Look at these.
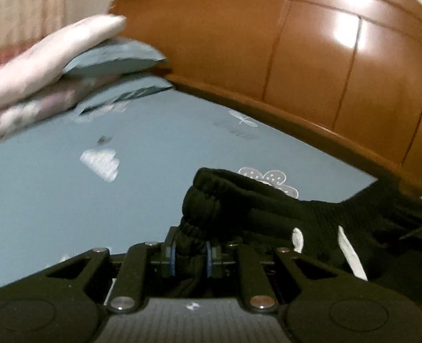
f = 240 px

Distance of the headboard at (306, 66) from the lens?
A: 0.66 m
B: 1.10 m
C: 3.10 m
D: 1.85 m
A: 0.66 m
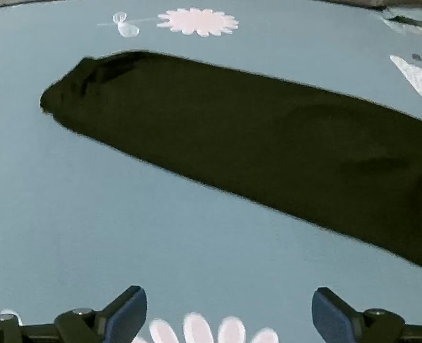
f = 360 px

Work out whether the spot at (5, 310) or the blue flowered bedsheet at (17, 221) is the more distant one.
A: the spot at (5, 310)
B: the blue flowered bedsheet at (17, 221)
B: the blue flowered bedsheet at (17, 221)
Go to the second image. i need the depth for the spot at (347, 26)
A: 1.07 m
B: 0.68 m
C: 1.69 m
B: 0.68 m
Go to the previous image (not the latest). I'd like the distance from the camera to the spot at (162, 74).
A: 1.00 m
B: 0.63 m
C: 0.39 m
A: 1.00 m
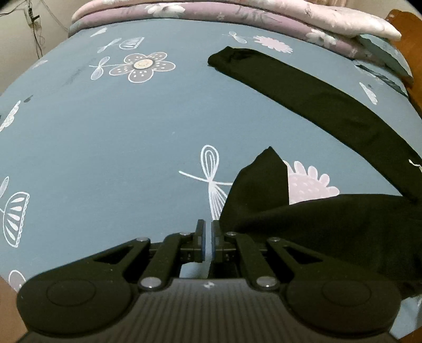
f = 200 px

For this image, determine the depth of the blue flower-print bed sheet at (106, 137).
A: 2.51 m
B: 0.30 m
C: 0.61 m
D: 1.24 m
B: 0.30 m
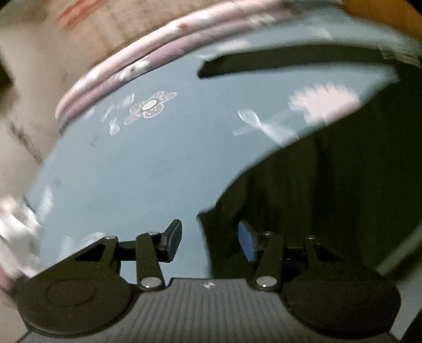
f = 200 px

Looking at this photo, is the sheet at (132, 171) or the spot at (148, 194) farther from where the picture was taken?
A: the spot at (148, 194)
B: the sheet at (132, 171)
B: the sheet at (132, 171)
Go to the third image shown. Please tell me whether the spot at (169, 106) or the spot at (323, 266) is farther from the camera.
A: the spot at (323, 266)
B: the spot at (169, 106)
B: the spot at (169, 106)
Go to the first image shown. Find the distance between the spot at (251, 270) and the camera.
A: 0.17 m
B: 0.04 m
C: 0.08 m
C: 0.08 m
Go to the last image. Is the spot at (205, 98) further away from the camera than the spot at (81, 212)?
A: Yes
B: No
A: Yes
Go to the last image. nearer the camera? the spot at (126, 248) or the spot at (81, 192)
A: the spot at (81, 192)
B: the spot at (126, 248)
B: the spot at (126, 248)
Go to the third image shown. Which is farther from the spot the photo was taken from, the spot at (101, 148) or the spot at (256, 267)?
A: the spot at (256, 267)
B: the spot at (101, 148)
B: the spot at (101, 148)
